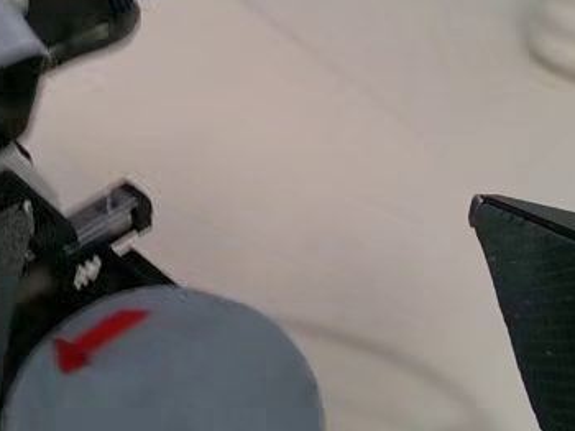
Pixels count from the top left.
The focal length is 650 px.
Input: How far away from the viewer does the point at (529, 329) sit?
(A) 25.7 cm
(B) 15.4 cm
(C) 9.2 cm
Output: (C)
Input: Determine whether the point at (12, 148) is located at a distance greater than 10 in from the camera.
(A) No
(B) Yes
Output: (A)
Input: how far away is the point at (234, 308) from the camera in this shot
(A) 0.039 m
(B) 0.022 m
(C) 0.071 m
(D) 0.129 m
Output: (D)
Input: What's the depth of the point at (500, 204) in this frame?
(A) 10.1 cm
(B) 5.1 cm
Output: (A)
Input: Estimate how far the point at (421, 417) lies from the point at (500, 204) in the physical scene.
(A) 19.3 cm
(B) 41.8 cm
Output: (A)
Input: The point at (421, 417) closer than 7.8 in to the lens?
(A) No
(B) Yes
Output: (A)
